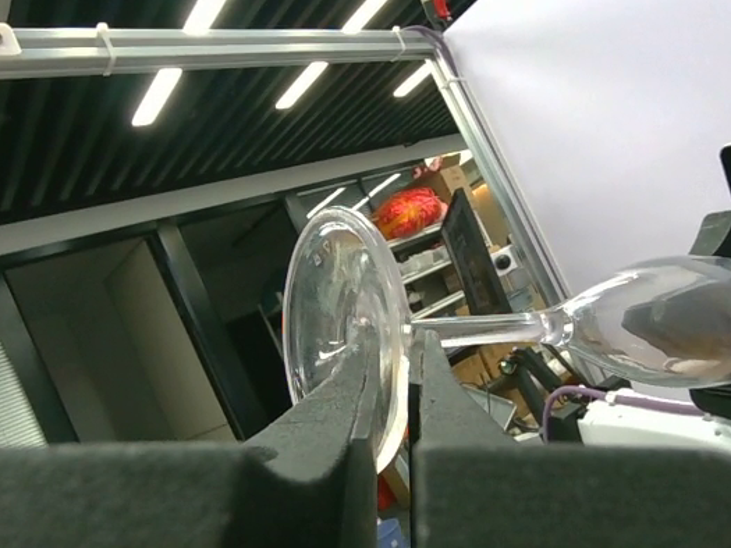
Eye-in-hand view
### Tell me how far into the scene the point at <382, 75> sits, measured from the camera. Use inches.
around 163.8 in

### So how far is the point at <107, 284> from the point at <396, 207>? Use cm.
around 229.3 cm

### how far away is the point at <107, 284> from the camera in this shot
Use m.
around 4.780 m

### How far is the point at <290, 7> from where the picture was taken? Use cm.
around 298.2 cm

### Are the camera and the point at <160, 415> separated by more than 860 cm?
no

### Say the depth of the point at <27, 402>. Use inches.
around 152.6 in

